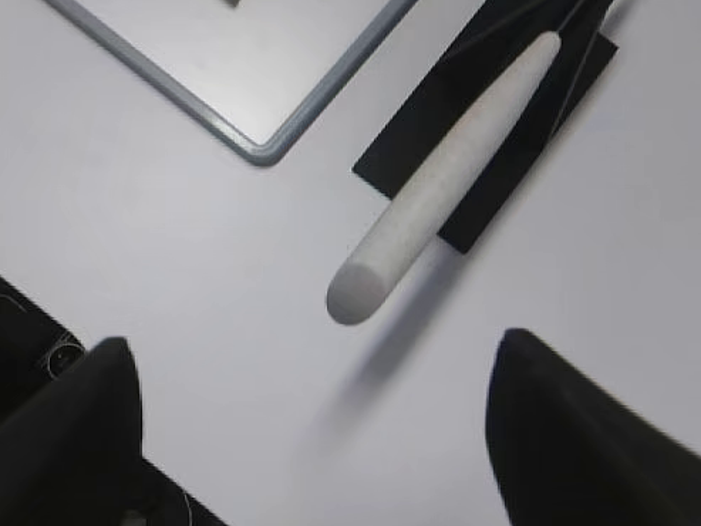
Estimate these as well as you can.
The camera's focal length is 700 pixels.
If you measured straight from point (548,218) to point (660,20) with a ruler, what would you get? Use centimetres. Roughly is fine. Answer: 14 cm.
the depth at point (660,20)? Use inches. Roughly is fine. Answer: 16 in.
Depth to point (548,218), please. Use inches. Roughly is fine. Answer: 15 in.
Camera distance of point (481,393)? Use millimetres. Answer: 372 mm.
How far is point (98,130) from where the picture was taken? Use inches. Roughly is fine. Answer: 14 in.
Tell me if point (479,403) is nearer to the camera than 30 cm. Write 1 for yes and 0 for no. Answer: 0
